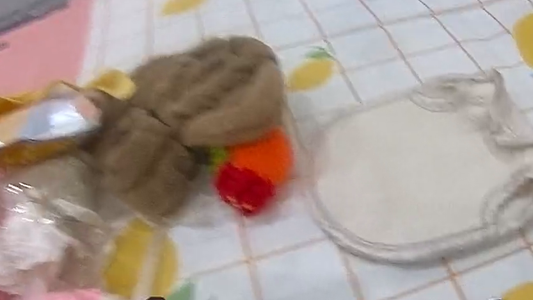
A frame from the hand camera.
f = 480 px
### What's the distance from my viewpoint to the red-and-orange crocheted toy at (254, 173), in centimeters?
25.2 centimeters

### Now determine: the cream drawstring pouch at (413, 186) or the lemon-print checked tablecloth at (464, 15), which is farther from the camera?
The lemon-print checked tablecloth

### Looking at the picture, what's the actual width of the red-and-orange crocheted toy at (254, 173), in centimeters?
4.5 centimeters

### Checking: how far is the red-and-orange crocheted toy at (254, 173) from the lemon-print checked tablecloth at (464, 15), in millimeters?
243 millimeters

